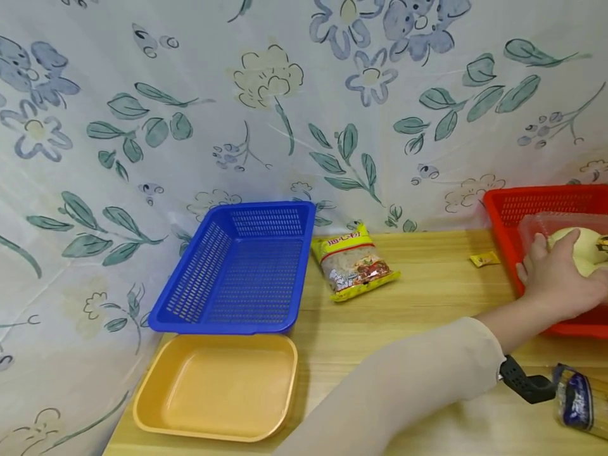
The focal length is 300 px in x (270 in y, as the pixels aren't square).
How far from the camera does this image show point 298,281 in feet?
1.73

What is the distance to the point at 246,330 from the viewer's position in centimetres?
49.1

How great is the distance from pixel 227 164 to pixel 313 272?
31.6 centimetres

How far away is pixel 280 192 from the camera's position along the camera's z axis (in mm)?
703

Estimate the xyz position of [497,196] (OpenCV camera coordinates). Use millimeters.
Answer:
(413, -75, 599)

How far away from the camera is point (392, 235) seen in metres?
0.70

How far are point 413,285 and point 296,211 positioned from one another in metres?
0.32

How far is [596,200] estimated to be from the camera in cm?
55.6

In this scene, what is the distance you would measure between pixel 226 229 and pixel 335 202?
11.29 inches

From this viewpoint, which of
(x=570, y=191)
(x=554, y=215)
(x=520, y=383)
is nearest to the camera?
(x=520, y=383)

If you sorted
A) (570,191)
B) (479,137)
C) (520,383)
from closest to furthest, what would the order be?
1. (520,383)
2. (479,137)
3. (570,191)

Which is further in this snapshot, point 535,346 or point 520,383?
point 535,346

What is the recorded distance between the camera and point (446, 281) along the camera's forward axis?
1.899ft

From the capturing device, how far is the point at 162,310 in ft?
1.84

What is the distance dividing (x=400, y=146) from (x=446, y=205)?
0.637 ft

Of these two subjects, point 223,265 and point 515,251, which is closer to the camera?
point 515,251

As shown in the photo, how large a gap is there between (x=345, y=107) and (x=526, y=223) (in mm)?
375

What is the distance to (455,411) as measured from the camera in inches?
17.21

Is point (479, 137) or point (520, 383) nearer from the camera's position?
point (520, 383)

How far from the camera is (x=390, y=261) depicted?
2.085ft

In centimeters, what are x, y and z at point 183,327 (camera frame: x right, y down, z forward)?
(-20.5, 19.1, 53.6)

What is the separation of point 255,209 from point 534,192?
2.052 ft

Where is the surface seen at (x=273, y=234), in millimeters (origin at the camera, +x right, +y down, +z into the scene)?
(-78, 19, 773)
